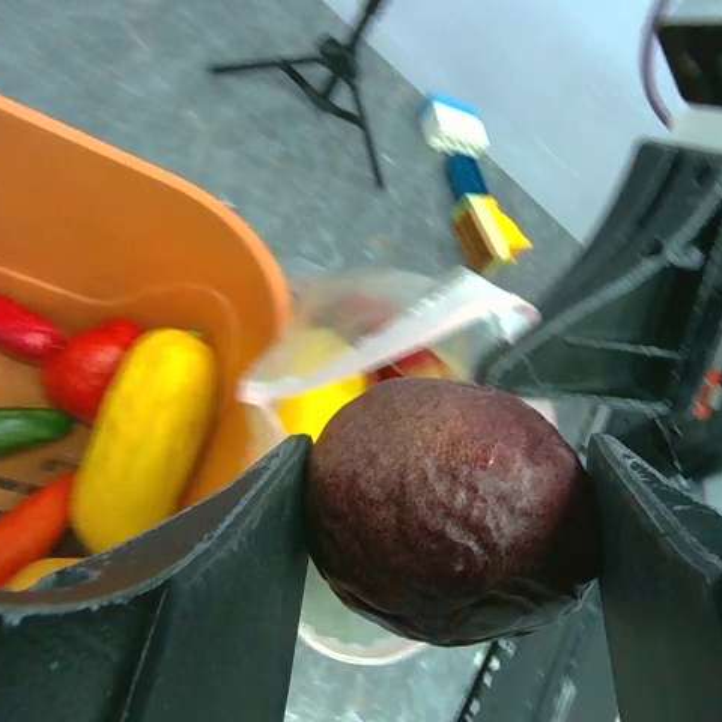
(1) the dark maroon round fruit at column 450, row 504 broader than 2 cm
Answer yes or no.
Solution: yes
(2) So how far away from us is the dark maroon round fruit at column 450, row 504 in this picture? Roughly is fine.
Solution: about 11 cm
